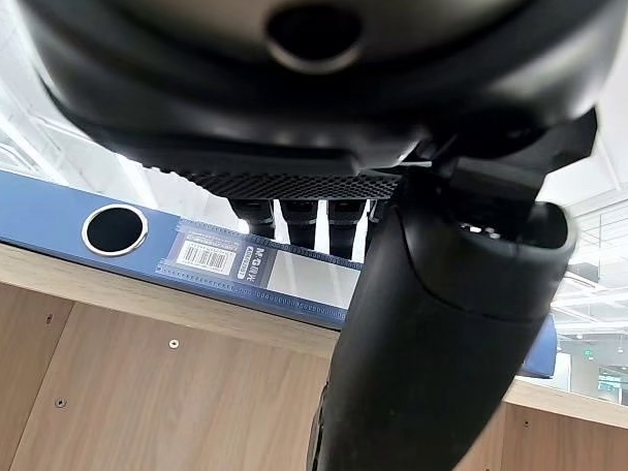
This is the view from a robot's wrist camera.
the surface at (410, 386) depth: 6 centimeters
the surface at (101, 410) depth value: 34 centimeters
real distance the surface at (359, 295) to the surface at (101, 410): 39 centimeters
sensor-to-surface at (502, 396) distance: 6 centimeters
camera range gap the surface at (34, 372) over the surface at (170, 112): 27 centimeters
the surface at (502, 396) distance from the surface at (170, 112): 8 centimeters
